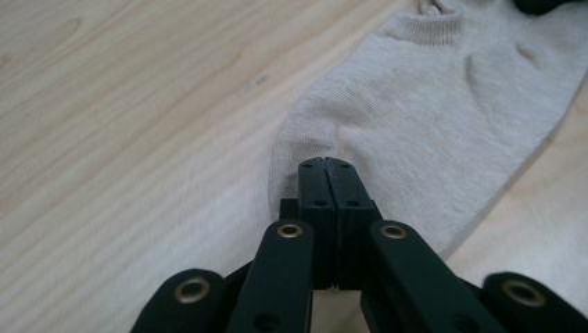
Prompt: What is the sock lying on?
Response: A light wood-grain surface

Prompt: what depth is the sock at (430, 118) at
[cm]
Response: 11.0 centimeters from the camera.

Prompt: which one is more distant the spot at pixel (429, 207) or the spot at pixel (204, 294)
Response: Probably the spot at pixel (429, 207).

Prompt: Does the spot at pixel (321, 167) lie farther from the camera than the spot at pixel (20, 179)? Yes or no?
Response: no

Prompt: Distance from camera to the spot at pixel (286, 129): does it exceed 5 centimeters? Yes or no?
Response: yes

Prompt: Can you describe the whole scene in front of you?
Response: A pale grey-beige knitted sock with a ribbed cuff lies on a light wood-grain surface. Your black jaws, with brass-coloured fittings at their joints, reach in from the bottom and overlap the sock. Part of a dark object is visible at the top right edge.

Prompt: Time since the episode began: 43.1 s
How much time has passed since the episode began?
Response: 43.1 seconds have passed since the episode began.

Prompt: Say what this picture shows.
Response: Your black gripper is positioned over a pale grey-beige sock on a light wood-grain surface.

